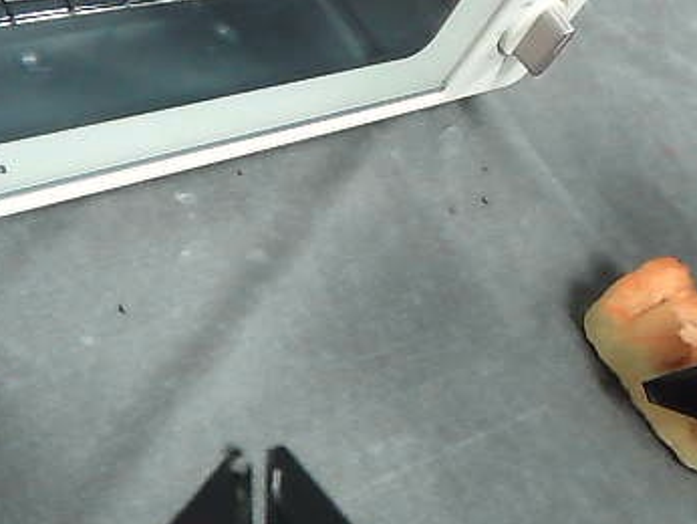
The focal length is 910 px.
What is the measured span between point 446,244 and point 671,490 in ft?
0.508

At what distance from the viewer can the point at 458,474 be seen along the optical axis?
40.0cm

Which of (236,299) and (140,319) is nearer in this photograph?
(140,319)

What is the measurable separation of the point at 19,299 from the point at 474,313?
215 millimetres

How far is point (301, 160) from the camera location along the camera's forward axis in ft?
1.510

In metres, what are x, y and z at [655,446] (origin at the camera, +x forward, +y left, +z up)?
(0.456, -0.146, -0.088)

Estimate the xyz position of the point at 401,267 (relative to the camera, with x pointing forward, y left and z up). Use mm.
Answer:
(450, -26, -2)

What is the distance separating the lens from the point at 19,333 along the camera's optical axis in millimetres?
351

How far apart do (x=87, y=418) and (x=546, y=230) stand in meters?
0.273

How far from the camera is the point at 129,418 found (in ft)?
1.154

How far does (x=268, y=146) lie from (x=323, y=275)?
0.066m

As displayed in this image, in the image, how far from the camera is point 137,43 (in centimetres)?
42.2

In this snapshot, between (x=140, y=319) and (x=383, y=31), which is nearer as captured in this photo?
(x=140, y=319)

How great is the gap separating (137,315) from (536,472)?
19.0cm

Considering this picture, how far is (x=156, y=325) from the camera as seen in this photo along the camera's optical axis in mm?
378

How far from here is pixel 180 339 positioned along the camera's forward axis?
37.9 cm

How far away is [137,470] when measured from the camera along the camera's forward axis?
0.341 metres

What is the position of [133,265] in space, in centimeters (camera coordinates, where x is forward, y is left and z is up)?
(38.9, 9.3, -0.1)

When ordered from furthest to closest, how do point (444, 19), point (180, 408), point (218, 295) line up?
point (444, 19)
point (218, 295)
point (180, 408)

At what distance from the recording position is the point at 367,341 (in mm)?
417

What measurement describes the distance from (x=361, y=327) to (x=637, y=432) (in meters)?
0.146

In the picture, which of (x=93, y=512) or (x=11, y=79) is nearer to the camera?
(x=93, y=512)

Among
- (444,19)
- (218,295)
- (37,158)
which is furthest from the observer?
(444,19)
